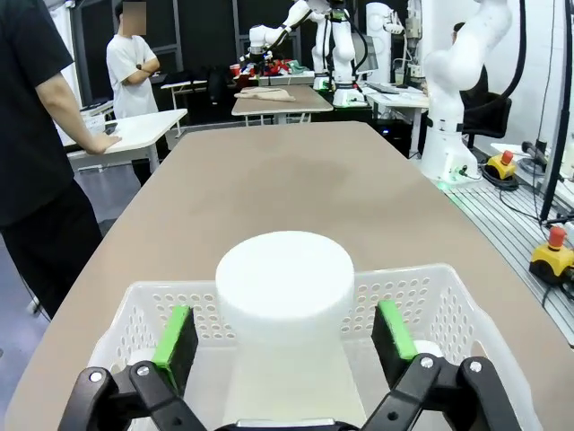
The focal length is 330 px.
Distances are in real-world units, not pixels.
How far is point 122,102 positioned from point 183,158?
68.39 inches

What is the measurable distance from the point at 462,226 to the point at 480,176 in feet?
1.869

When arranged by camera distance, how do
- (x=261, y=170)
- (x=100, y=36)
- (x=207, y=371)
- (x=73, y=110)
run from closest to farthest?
(x=207, y=371) < (x=261, y=170) < (x=73, y=110) < (x=100, y=36)

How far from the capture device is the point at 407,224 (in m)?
0.471

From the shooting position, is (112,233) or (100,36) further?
(100,36)

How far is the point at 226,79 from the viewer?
3.892 metres

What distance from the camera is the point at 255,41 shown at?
5.674 feet

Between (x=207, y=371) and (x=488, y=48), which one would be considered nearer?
(x=207, y=371)

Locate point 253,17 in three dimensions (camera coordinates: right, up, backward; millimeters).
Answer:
(-487, 3031, -4194)

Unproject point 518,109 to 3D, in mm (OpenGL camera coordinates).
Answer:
(2410, 1143, -2613)

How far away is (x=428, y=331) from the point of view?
0.280 m

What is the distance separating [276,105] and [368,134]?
3.833 ft

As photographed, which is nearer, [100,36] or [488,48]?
[488,48]

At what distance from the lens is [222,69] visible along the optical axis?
385.0 centimetres

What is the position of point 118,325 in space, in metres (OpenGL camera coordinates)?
(-0.129, -0.081, -0.220)

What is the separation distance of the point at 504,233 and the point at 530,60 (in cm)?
289.9

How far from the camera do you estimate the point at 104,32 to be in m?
3.868

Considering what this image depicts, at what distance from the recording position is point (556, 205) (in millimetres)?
742

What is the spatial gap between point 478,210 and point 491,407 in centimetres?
84.6

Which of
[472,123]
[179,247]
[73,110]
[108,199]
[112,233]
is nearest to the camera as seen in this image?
[179,247]

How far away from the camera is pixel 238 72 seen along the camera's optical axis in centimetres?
395.3

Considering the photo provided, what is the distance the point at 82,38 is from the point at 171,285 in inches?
217.01

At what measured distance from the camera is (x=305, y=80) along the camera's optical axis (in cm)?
380.3
